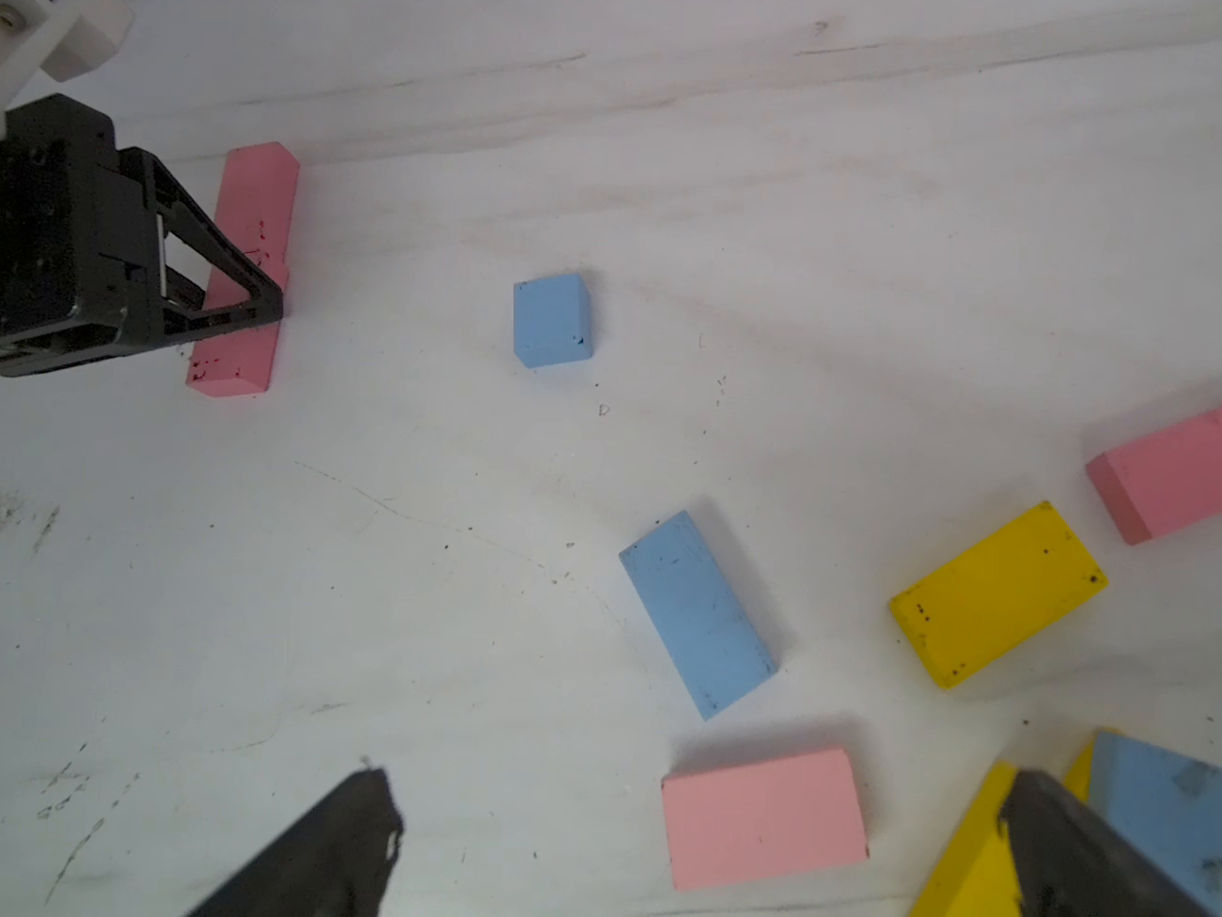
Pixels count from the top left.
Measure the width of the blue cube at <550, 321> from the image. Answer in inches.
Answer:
~1.3 in
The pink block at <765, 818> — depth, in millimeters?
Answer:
~194 mm
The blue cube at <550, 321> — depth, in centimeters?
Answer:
~25.8 cm
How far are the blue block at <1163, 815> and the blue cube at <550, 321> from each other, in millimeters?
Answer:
~247 mm
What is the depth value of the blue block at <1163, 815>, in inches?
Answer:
~6.5 in
